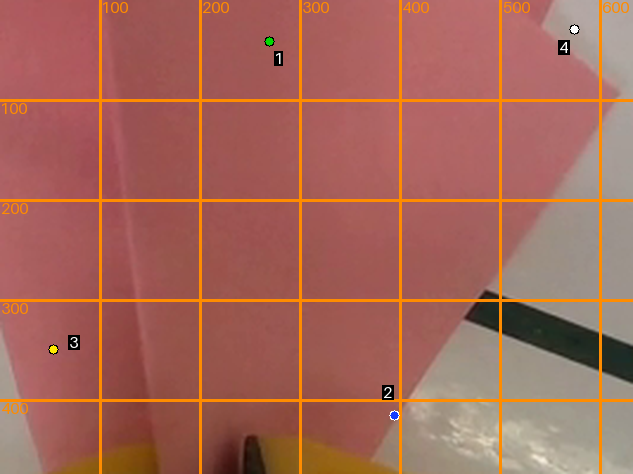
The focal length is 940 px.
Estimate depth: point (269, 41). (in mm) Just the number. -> 102
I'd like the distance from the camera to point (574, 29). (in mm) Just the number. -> 111
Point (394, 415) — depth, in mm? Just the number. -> 107
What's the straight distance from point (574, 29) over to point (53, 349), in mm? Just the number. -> 70
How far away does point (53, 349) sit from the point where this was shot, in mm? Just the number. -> 102
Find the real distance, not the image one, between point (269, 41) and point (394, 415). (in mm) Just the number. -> 43
